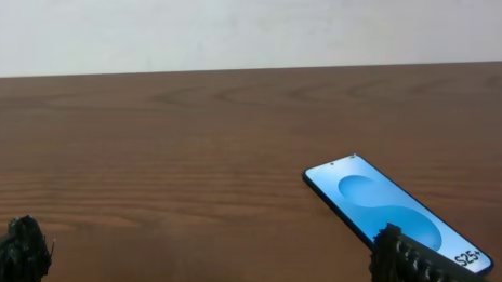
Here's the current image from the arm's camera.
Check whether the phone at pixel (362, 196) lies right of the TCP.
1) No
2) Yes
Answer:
2
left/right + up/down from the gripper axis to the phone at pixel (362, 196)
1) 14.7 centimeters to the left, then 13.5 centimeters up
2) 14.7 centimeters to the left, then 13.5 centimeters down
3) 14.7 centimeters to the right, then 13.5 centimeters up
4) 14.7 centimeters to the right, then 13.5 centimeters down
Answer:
4
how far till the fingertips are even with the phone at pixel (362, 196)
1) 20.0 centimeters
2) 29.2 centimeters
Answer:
1
